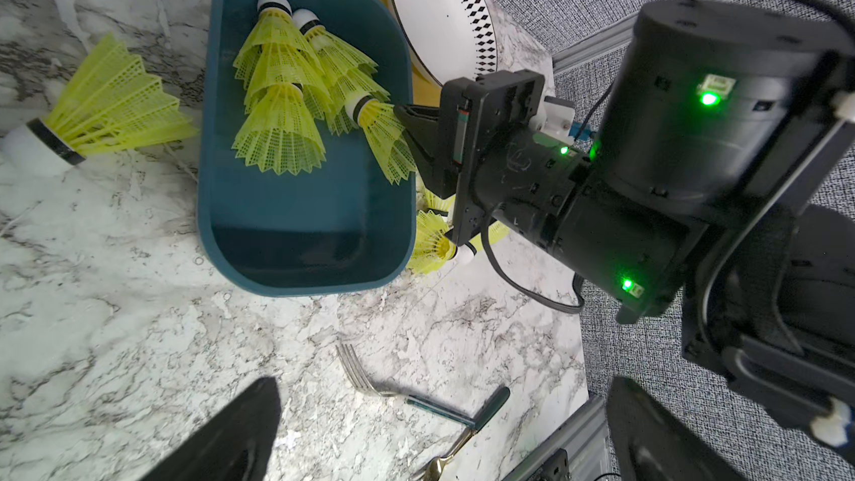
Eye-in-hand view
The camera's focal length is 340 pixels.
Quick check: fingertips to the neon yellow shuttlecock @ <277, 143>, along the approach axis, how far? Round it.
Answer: Roughly 7 in.
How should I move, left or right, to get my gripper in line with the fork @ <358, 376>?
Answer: I'd say left.
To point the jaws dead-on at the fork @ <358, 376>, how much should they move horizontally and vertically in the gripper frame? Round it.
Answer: You'd move 3 in left and 7 in down.
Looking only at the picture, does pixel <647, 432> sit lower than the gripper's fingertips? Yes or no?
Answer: Yes.
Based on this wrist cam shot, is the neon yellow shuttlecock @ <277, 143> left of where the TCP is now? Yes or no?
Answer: yes
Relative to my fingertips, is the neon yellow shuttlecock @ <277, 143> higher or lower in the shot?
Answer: The neon yellow shuttlecock @ <277, 143> is higher in the shot.
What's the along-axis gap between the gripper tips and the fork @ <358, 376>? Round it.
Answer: 6 in or so.
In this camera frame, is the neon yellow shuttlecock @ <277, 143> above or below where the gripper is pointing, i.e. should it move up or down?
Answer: Up, in the image.
